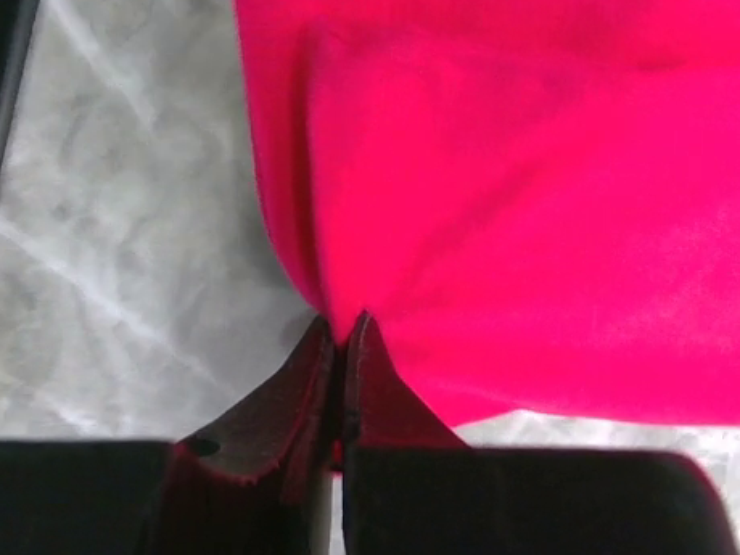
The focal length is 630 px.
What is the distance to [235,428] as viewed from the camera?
8.4cm

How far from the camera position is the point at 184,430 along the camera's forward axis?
0.17 metres

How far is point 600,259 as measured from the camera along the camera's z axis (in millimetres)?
150

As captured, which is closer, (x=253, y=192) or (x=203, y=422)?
(x=253, y=192)

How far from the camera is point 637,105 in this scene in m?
0.13

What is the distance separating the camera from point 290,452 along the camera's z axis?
75 mm

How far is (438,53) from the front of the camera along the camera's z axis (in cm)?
12.7

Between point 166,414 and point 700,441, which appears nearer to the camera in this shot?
point 166,414

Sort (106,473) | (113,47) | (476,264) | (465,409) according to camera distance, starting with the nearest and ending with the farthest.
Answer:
(106,473) < (113,47) < (476,264) < (465,409)

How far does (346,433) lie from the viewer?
0.08 m

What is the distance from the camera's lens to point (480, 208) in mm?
141

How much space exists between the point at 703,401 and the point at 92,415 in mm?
166

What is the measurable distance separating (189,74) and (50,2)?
1.13 inches

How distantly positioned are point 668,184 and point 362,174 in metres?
0.07

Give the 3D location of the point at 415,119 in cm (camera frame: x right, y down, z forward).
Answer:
(1.0, -3.3, 13.3)

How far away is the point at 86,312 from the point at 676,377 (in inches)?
6.01

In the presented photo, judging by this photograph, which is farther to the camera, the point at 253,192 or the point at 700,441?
the point at 700,441

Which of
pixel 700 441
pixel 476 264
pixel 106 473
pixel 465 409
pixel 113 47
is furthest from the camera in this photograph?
pixel 700 441

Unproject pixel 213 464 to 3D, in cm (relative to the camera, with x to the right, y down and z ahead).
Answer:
(-1.7, 2.0, 6.9)

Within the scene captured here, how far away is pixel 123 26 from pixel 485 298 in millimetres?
97

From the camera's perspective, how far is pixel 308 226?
0.468 feet

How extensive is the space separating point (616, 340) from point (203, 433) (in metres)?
0.12

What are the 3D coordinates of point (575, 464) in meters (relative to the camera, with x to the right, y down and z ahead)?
(0.011, 0.010, 0.033)
